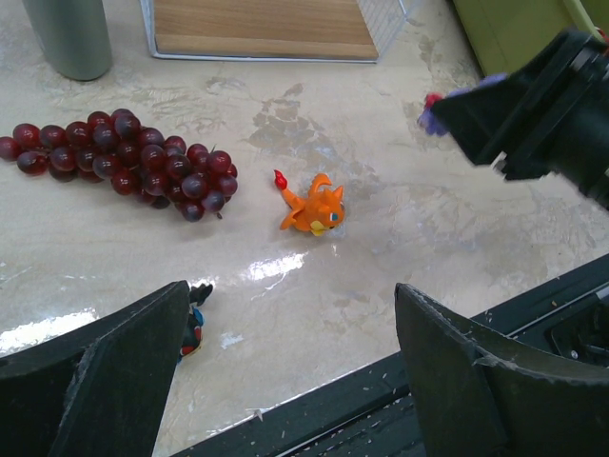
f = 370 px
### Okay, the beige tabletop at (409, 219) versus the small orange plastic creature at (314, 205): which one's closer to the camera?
The small orange plastic creature is in front.

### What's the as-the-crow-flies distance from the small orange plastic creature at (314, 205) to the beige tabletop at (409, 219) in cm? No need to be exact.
15 cm

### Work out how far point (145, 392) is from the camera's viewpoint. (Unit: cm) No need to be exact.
About 11 cm.

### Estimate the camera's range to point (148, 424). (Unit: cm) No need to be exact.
It's about 11 cm away.

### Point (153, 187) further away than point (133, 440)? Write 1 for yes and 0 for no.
1

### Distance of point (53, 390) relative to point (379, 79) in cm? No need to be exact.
Roughly 53 cm in a straight line.

